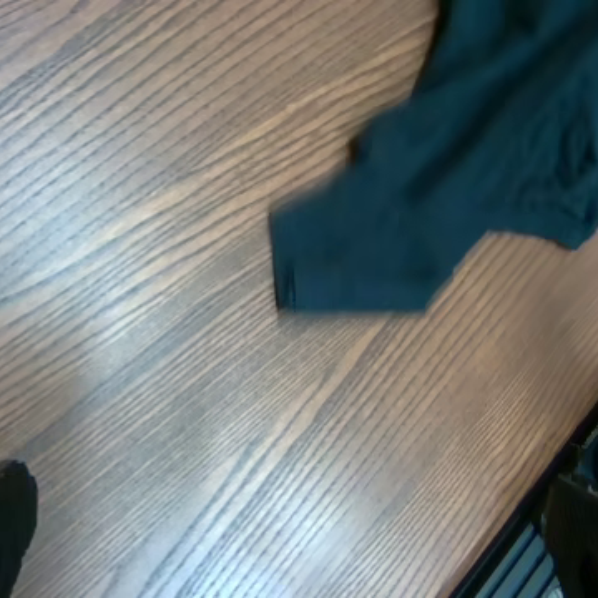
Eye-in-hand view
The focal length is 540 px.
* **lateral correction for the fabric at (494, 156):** right
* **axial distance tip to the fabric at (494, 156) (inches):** 15.2
